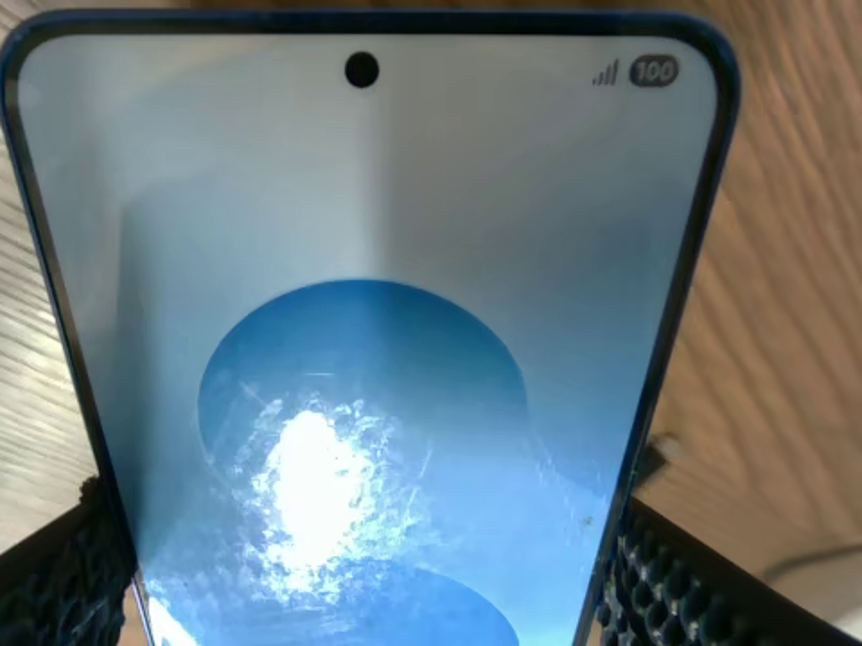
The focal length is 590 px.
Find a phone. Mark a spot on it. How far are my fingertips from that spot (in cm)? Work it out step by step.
Where the fingertips would meet: at (360, 529), depth ≈ 9.5 cm
Phone: at (369, 205), depth ≈ 6.5 cm
Ahead = object depth − fingertip depth = 6.5 − 9.5 = -3.0 cm
Right of the fingertips ≈ 0.1 cm
Down from the fingertips ≈ -4.7 cm
Distance = √(ahead² + right² + down²) = √((-3.0)² + 0.1² + (-4.7)²) = 5.6 cm
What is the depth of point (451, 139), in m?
0.062
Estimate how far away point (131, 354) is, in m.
0.073
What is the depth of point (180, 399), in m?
0.076
